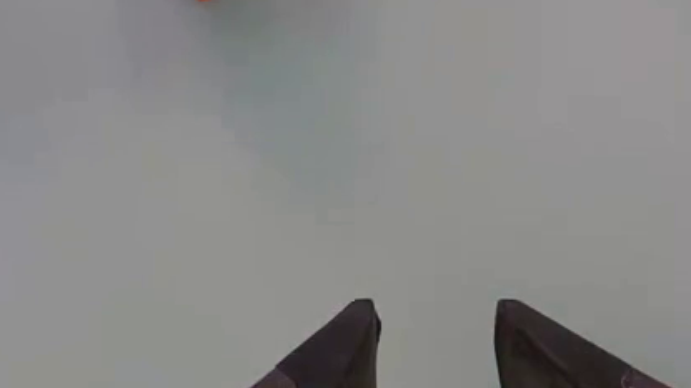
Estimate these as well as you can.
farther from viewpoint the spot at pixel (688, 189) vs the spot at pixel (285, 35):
the spot at pixel (285, 35)
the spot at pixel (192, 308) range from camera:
287 mm
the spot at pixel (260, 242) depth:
300 mm
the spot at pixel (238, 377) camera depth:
261 mm
